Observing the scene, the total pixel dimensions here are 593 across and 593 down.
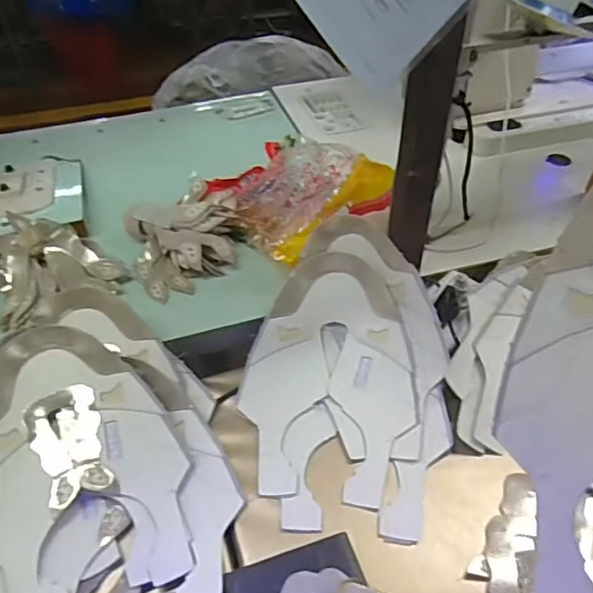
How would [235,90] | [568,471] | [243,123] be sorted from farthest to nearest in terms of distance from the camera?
[235,90], [243,123], [568,471]

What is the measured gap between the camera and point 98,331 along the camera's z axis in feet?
1.882

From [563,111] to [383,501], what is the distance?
715mm

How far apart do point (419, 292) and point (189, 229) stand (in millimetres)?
276

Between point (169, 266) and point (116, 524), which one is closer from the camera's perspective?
point (116, 524)

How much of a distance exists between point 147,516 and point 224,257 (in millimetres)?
292

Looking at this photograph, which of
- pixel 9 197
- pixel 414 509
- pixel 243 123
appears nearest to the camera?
pixel 414 509

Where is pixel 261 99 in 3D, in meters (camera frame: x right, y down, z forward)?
(-0.060, -0.340, 0.985)

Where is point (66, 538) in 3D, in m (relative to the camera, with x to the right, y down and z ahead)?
(-0.188, 0.198, 0.465)

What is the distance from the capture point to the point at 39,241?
2.084ft

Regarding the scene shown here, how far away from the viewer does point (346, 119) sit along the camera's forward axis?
37.19 inches

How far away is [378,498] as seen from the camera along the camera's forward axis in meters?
0.491

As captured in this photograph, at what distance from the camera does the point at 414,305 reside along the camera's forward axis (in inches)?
22.15

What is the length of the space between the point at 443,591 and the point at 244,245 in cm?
42.4

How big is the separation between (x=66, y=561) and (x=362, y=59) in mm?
463

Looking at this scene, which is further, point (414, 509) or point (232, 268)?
point (232, 268)

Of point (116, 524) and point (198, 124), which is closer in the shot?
point (116, 524)

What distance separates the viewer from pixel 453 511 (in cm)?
48.8

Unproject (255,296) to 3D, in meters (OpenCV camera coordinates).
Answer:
(-0.045, 0.000, 0.625)

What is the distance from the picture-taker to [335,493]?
0.493 m

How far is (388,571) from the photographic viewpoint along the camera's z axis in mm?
450

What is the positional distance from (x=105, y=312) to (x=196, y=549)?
0.253m

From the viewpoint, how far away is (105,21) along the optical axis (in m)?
2.395
